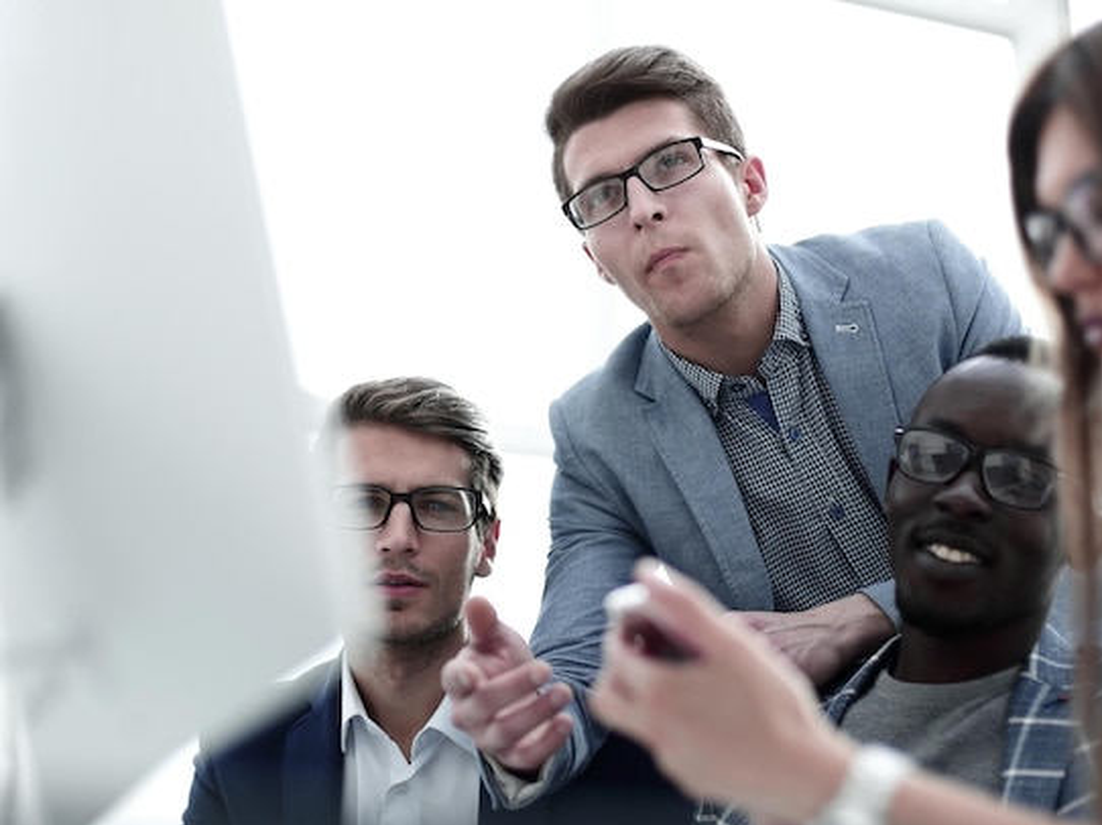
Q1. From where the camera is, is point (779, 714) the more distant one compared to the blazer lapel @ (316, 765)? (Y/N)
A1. N.

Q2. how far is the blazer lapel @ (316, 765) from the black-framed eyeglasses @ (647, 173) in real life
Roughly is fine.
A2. I'd say 0.5 m.

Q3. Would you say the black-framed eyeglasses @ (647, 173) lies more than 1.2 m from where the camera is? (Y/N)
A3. Y.

